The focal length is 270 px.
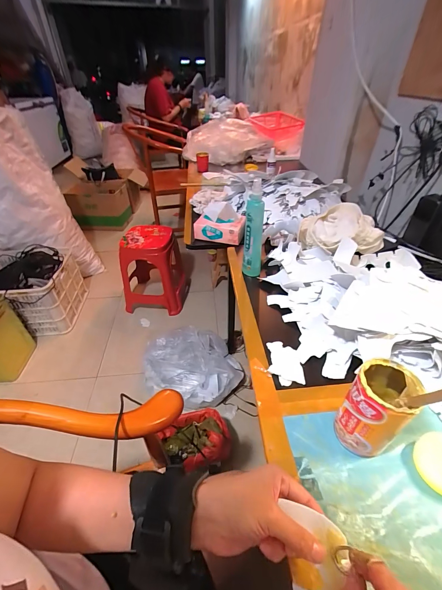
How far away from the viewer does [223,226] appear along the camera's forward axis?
2.480 feet

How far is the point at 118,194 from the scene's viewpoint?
6.374ft

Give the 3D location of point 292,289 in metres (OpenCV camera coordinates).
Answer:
(0.153, -0.012, 0.582)

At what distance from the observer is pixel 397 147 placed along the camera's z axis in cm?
75.5

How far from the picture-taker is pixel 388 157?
0.803m

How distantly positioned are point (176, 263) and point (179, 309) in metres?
0.325

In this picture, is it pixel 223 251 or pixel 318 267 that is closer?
pixel 318 267

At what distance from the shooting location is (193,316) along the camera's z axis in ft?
5.531

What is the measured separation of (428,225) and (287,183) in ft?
1.230

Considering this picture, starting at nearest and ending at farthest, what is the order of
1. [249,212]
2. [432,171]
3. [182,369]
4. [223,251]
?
1. [249,212]
2. [432,171]
3. [182,369]
4. [223,251]

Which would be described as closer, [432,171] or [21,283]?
[432,171]

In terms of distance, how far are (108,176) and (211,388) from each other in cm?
180.3

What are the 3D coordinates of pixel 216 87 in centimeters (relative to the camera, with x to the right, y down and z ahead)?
(-3.4, -166.7, 218.1)

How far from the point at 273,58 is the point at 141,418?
145.2 cm

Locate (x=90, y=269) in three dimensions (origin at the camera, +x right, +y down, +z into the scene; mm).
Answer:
(-837, -160, 1740)

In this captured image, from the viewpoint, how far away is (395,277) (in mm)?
439

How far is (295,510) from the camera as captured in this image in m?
0.260

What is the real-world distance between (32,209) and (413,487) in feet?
5.362

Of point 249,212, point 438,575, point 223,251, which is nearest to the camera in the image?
point 438,575

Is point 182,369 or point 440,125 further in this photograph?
point 182,369

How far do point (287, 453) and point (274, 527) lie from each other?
0.123 meters

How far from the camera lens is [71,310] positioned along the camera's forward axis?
4.841ft

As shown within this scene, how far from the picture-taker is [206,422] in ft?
3.198
